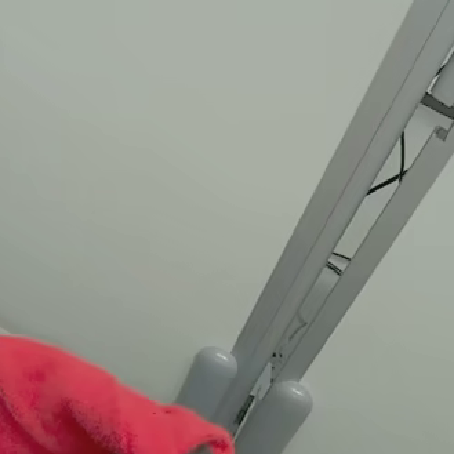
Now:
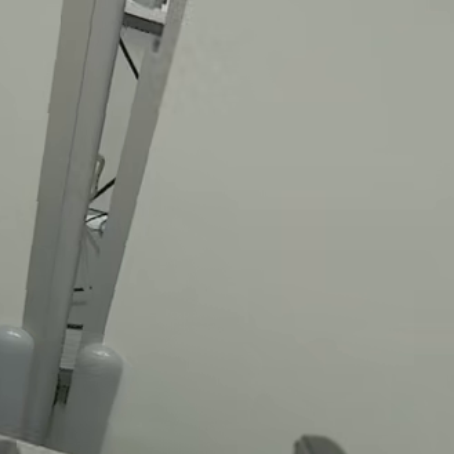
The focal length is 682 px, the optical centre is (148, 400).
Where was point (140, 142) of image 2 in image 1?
[397, 214]
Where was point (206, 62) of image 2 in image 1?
out of view
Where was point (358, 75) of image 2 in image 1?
out of view
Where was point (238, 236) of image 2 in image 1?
out of view
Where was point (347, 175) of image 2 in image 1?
out of view
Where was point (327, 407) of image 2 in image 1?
out of view
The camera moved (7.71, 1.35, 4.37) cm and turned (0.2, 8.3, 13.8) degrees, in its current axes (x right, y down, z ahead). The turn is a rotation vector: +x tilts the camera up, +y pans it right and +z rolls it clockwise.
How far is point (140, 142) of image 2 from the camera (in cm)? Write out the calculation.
Same point in image 1: (397, 214)
Lens distortion: small
Without the rotation = (397, 214) rotated by (-0.2, -8.3, -13.8) degrees = (242, 183)
Shift in x = 242 - 140 = 102 px
Pixels from centre = 242 - 148 = 94 px
Depth = (focal length * move right - pixels from centre * move ahead) / shift = (682 * 7.71 - 94 * 4.37) / 102 = (5258.22 - 410.78) / 102 = 4847.44 / 102 = 47.5 cm
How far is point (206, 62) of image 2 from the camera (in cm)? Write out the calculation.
Same point in image 1: out of view, so can't triangulate
Estimated depth ≈ 43.0 cm
